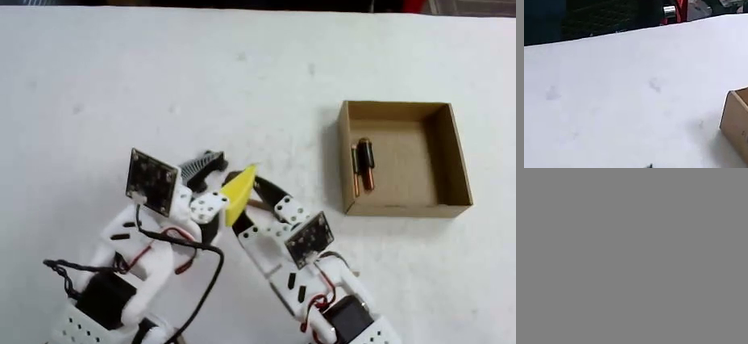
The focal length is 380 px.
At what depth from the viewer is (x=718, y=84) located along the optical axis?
0.509 metres

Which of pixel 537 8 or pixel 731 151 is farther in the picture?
pixel 537 8

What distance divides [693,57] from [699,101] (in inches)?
3.97

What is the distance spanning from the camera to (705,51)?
0.572 m

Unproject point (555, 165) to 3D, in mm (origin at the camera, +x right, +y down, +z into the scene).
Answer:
(-81, 82, 397)

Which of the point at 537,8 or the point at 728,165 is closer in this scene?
the point at 728,165

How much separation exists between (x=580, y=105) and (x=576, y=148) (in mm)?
72

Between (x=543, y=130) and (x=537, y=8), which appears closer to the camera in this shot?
(x=543, y=130)

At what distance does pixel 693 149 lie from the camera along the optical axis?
409 millimetres

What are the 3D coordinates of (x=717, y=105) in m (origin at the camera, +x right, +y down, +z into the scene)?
(0.103, 0.027, 0.471)

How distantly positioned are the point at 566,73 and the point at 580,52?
53 millimetres

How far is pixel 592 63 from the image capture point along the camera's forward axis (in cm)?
53.9

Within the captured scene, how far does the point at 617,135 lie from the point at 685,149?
3.08 inches

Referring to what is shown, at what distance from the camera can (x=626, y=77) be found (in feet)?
1.683

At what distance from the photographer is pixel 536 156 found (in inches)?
16.00

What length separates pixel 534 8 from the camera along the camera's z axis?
26.98 inches

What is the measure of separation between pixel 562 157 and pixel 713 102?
0.194 meters

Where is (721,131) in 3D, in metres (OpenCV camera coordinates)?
(0.099, 0.055, 0.431)

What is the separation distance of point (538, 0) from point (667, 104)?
335mm

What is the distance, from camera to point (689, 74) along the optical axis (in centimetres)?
51.7

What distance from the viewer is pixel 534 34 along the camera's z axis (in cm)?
71.6
